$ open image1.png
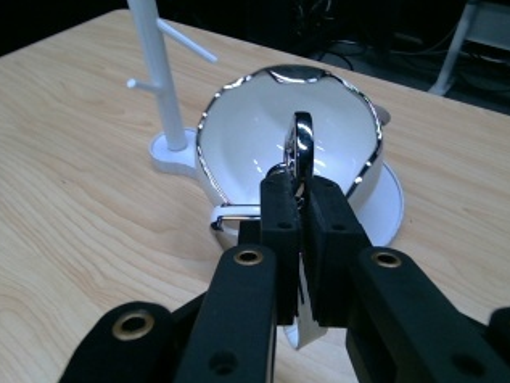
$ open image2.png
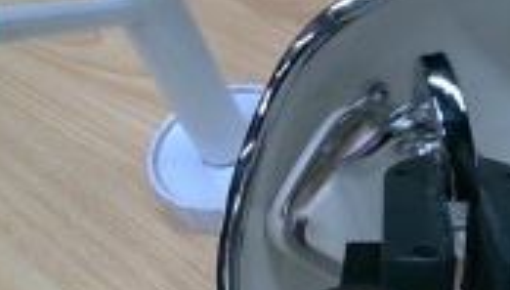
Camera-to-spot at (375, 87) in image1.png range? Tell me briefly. Roughly 44.3 centimetres from the viewpoint.
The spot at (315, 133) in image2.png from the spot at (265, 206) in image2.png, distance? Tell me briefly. I'd say 1.7 centimetres.
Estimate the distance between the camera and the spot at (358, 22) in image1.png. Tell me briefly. It's about 174.1 centimetres away.
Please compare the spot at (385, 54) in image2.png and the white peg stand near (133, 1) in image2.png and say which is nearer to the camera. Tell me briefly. The spot at (385, 54) in image2.png, I think.
